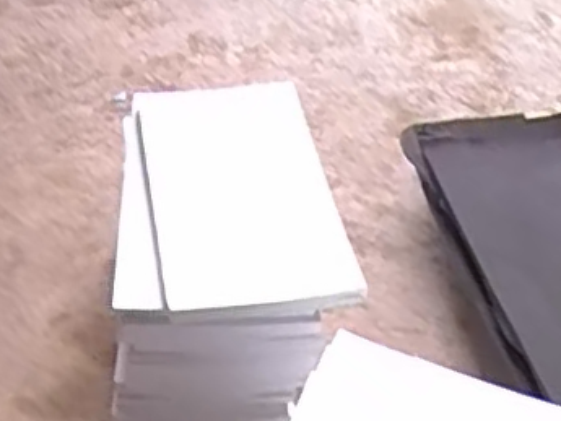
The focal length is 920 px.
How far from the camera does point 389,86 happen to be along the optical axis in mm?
1234

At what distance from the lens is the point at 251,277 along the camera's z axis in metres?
0.710

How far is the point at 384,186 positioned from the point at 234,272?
0.403 meters

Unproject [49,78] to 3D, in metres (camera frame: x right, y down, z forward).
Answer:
(-0.310, -0.177, 1.221)

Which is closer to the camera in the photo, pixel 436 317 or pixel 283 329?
pixel 283 329

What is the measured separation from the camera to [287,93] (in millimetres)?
901

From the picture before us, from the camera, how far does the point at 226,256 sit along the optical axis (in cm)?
72.4

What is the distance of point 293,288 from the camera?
70.6 cm

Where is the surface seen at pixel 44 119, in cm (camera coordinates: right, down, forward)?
(-29.7, -11.5, 114.4)

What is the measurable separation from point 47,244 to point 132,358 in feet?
0.914

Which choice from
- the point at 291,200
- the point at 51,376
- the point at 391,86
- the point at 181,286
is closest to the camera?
the point at 181,286

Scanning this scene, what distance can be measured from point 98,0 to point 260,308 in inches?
33.44

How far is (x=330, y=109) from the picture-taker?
1204 millimetres

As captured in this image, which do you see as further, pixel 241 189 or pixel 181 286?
pixel 241 189

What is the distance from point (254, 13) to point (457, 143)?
19.10 inches

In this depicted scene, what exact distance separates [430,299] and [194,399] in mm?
295

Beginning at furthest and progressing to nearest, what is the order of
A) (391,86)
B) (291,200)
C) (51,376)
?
1. (391,86)
2. (51,376)
3. (291,200)

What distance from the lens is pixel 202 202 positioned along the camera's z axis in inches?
30.40

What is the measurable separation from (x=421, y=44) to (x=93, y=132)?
49.1 centimetres

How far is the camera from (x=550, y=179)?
3.200ft

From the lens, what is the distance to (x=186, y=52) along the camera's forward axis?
1291 millimetres

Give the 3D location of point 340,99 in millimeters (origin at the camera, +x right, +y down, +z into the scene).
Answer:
(79, -146, 1218)

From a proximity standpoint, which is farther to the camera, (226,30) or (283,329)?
(226,30)
